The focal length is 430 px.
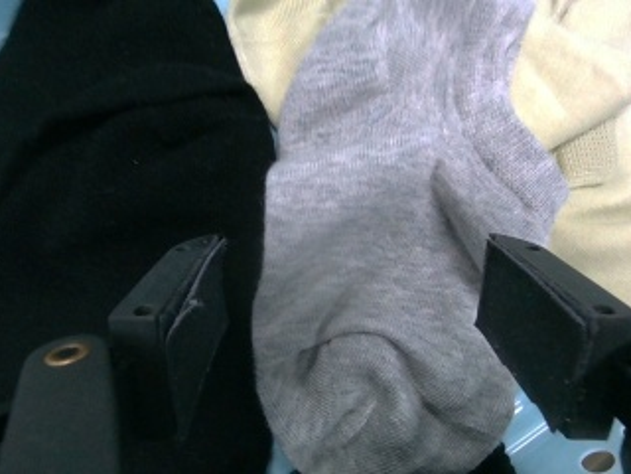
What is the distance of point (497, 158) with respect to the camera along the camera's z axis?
0.371 ft

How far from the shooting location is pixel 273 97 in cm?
12.9

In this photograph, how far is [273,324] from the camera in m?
0.11

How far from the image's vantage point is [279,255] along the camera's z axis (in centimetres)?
10.7

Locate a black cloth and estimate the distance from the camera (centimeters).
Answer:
(60, 186), 11.0 centimeters

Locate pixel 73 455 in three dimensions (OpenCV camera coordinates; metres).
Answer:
(-0.027, 0.025, 0.047)

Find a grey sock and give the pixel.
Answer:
(397, 245)

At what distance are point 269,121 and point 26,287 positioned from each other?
7.8 centimetres

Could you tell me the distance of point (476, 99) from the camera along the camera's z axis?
0.389 feet

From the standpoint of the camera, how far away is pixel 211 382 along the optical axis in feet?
0.39

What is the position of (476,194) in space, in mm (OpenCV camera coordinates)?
(42, -11, 112)

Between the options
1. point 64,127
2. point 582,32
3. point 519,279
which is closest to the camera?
point 519,279

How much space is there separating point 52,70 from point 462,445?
0.486 feet

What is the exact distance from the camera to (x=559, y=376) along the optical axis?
2.88 inches

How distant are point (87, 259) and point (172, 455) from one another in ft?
0.19

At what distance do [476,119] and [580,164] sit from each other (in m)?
0.04

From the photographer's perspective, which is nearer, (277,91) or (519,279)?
(519,279)

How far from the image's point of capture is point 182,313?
0.244 feet

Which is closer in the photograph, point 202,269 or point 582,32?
point 202,269

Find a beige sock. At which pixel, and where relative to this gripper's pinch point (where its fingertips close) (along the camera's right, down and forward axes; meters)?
(612, 216), offset (0.087, -0.014, 0.024)
